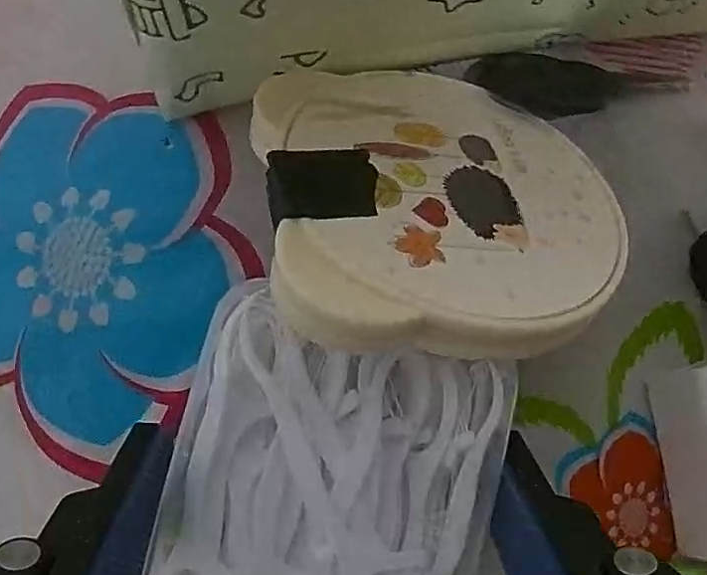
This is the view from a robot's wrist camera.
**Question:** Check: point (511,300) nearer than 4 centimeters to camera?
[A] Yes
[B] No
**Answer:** B

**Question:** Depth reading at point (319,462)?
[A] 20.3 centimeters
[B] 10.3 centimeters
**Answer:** B

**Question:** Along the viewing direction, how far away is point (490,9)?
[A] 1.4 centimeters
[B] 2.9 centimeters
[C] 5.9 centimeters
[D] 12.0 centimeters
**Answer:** D

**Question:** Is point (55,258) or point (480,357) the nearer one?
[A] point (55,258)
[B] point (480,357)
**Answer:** B

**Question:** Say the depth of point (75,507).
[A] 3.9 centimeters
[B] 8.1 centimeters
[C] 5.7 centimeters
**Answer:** B

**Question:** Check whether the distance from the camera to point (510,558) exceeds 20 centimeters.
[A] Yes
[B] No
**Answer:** B

